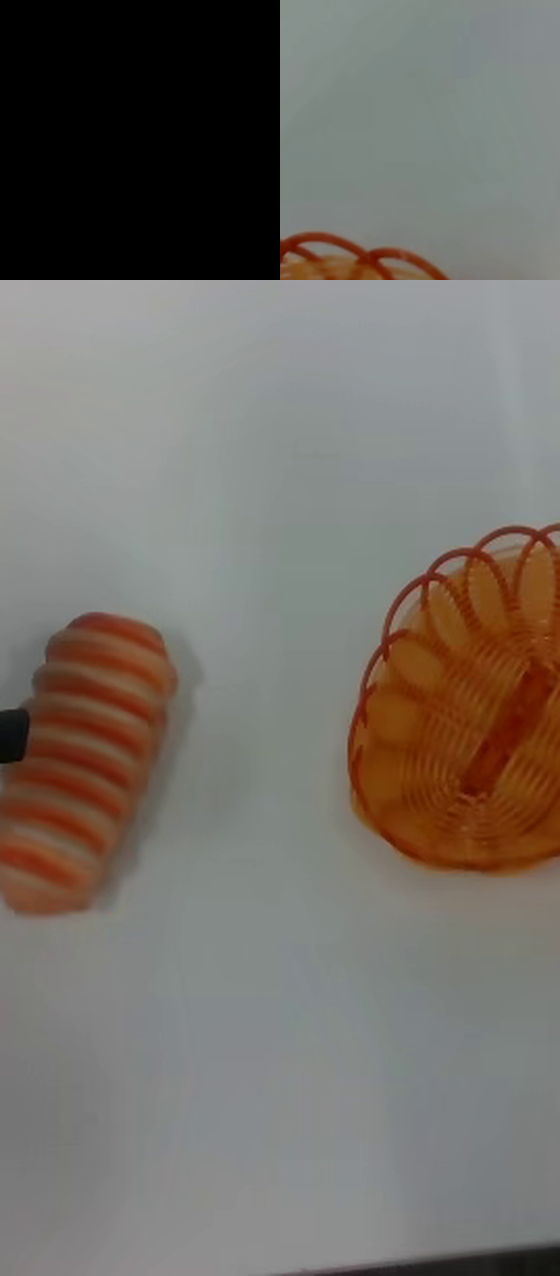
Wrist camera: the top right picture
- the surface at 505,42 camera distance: 13.3in
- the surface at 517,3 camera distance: 13.6in
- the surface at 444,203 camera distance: 12.1in
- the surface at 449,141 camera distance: 12.6in
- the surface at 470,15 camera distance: 13.7in
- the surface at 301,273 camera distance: 10.7in
